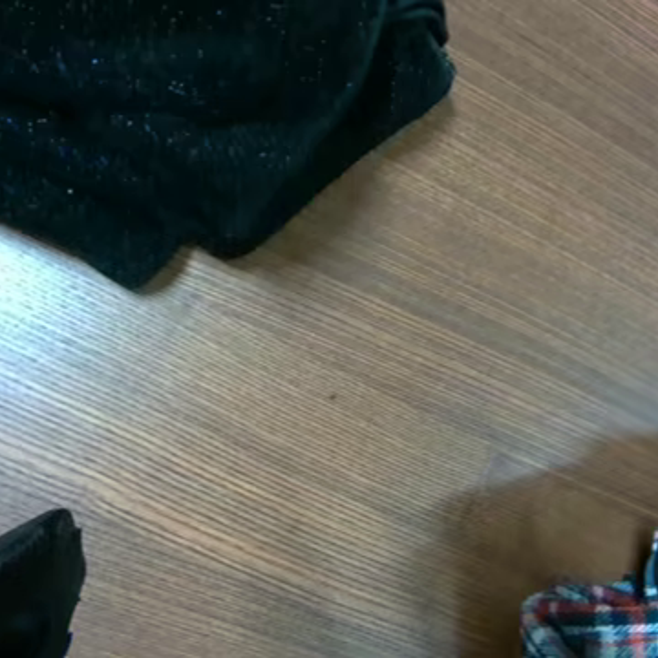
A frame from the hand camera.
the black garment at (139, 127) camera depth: 20 cm
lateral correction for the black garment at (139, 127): left
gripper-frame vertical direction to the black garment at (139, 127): up
